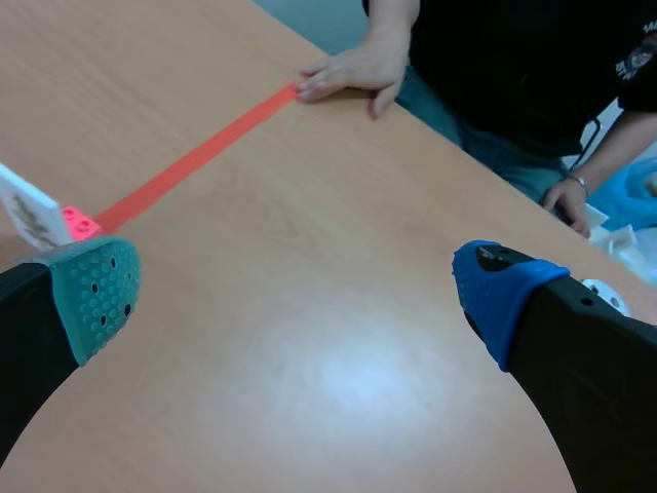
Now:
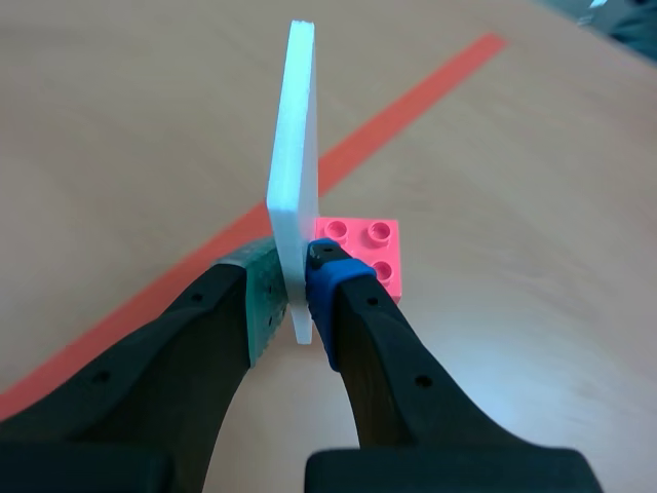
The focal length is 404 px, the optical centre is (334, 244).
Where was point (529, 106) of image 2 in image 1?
[309, 133]
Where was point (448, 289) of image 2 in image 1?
[239, 243]
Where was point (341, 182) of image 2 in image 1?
[178, 184]
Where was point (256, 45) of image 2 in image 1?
[122, 90]
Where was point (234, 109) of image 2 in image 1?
[107, 137]
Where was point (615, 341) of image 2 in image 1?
[332, 267]
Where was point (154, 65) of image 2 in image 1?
[47, 105]
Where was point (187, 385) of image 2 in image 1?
on the gripper
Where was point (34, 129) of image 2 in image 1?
out of view
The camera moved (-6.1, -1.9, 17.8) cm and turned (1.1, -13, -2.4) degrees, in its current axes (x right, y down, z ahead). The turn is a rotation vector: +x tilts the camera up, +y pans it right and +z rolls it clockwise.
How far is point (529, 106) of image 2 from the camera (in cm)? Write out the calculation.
Match in image 1: (309, 133)
Lens distortion: small
With the camera's turn undone = (309, 133) rotated by (-1.1, 13, 2.4) degrees = (406, 141)
Parallax in x = 406 − 529 = -123 px
Pixels from centre = 406 − 334 = 72 px
Depth = (focal length × move right − pixels from centre × move ahead) ÷ parallax = (404 × (-6.1) − 72 × 17.8) ÷ (-123) = (-2464.4 − 1281.6) ÷ (-123) = -3746 ÷ (-123) = 30.5 cm
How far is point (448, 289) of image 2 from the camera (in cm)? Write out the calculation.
Match in image 1: (239, 243)
Lens distortion: small
With the camera's turn undone = (239, 243) rotated by (-1.1, 13, 2.4) degrees = (332, 249)
Parallax in x = 332 − 448 = -116 px
Pixels from centre = 332 − 334 = -2 px
Depth = (focal length × move right − pixels from centre × move ahead) ÷ parallax = (404 × (-6.1) − (-2) × 17.8) ÷ (-116) = (-2464.4 − (-35.6)) ÷ (-116) = -2428.8 ÷ (-116) = 20.9 cm
